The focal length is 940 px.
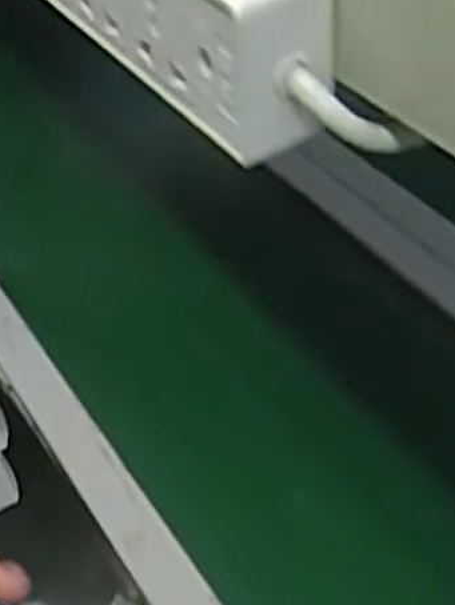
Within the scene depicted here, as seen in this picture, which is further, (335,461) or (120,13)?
(335,461)

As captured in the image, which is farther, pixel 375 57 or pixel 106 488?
pixel 106 488

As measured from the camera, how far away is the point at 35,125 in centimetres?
114.0

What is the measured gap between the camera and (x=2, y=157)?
1222 mm

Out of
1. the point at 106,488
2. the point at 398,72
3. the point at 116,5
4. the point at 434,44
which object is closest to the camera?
the point at 434,44

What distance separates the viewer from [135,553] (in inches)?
26.15

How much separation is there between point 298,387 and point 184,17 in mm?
570

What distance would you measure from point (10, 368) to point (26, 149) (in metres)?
0.47

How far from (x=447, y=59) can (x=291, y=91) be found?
4.1 centimetres

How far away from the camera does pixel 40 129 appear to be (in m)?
1.14

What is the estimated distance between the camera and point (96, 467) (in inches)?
28.07

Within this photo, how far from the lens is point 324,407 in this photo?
77.3 centimetres

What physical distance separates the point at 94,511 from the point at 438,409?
275 mm

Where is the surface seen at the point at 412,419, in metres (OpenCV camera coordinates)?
(0.142, 0.090, 0.741)

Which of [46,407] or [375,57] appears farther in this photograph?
[46,407]

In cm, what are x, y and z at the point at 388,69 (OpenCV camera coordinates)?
(4.1, -6.0, 24.8)

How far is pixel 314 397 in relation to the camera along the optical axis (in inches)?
30.66

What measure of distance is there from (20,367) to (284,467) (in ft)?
0.78

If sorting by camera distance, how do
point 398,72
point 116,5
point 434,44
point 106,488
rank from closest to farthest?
point 434,44 → point 398,72 → point 116,5 → point 106,488

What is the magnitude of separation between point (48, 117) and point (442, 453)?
2.076ft

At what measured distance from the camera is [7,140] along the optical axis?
3.976 ft

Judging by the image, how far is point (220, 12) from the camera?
0.783 feet

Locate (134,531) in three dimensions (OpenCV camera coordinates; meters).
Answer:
(-0.067, 0.165, 0.672)
